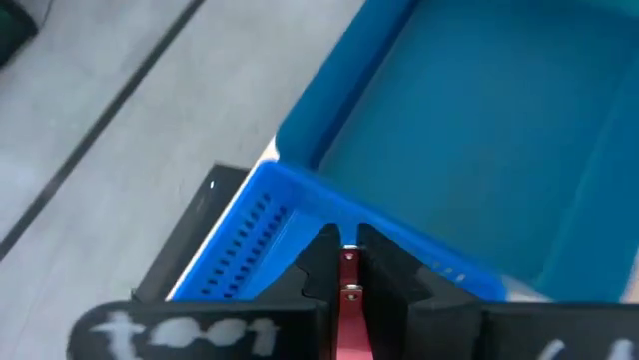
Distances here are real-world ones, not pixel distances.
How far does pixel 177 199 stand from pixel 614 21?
1328mm

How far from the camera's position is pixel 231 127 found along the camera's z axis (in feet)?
4.416

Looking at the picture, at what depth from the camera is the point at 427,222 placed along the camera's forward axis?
0.227 m

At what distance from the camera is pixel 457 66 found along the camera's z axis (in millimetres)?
265

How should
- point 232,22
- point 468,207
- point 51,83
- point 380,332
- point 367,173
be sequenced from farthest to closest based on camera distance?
point 51,83, point 232,22, point 367,173, point 468,207, point 380,332

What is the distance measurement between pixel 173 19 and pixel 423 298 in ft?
6.576

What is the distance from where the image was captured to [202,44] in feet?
5.133

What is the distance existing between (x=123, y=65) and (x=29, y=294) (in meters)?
1.124

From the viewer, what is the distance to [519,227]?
0.213 m

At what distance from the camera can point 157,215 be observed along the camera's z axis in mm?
1289

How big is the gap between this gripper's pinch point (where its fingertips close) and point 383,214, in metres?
0.071

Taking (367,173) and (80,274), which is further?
(80,274)

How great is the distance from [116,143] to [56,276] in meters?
0.603

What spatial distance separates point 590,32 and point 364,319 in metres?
0.299

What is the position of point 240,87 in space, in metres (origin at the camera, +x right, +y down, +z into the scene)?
(-0.356, -0.418, 1.413)

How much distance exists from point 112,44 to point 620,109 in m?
2.121

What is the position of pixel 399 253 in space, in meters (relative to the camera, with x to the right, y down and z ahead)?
(0.020, 0.018, 0.082)

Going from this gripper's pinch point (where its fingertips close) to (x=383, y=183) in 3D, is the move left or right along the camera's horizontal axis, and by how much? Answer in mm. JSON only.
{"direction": "right", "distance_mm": 36}

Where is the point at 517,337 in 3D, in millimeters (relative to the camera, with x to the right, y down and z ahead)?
(22, 17, 36)

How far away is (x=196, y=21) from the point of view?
1.630 m

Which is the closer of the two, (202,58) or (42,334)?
(42,334)

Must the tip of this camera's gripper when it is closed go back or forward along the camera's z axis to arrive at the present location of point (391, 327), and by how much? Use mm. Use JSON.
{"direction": "back", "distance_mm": 42}

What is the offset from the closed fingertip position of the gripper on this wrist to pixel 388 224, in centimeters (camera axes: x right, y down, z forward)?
(2.6, 0.3, 6.3)

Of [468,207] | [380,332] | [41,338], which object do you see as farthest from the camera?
[41,338]

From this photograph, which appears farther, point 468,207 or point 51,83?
point 51,83

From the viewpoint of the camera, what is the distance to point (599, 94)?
232mm

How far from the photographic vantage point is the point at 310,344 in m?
0.036
